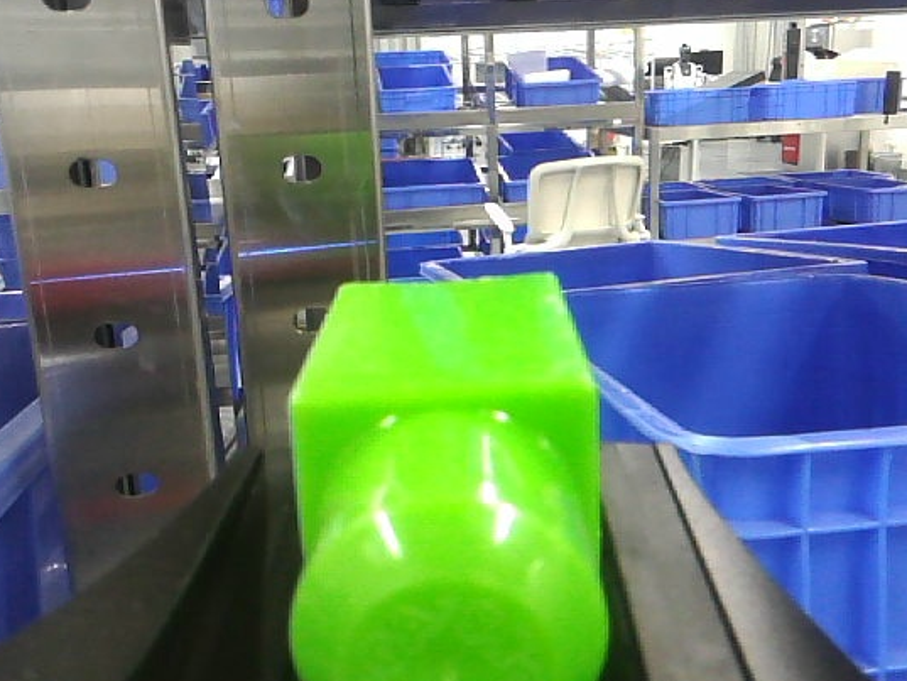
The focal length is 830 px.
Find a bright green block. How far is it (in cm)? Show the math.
Location: (448, 386)
Opposite edges: (296, 490), (600, 490)
Apparent span = 600 − 296 = 304 px
True span ≈ 3.2 cm
Depth = focal length × true span ÷ apparent span = 830 × 3.2 ÷ 304 = 8.7 cm
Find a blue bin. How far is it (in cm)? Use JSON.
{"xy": [801, 404], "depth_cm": 68.8}
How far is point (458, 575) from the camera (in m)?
0.075
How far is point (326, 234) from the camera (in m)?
0.260
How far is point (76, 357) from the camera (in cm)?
24.6
